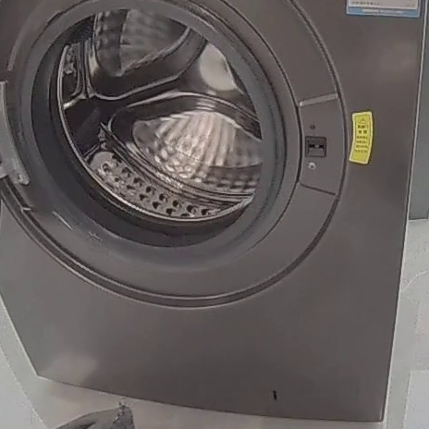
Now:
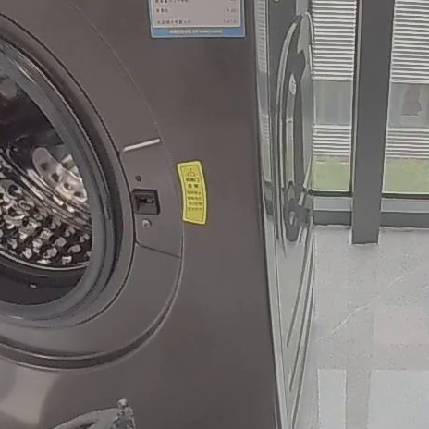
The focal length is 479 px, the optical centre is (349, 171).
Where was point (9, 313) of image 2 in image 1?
[150, 258]
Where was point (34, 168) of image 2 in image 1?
[137, 140]
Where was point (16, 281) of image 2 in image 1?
[151, 231]
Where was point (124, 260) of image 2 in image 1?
[282, 200]
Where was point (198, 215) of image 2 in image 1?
[362, 156]
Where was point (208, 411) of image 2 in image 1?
[330, 340]
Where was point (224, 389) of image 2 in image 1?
[350, 316]
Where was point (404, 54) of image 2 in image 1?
out of view
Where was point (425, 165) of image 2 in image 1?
out of view
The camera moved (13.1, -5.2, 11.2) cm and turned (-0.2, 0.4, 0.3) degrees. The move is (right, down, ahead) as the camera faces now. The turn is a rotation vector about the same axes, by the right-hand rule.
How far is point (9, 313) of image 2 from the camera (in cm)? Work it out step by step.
Same point in image 1: (150, 258)
Lens distortion: too large to triangulate
Estimated depth ≈ 45.4 cm
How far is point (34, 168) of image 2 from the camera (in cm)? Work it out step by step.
Same point in image 1: (137, 140)
Lens distortion: too large to triangulate
Estimated depth ≈ 69.9 cm
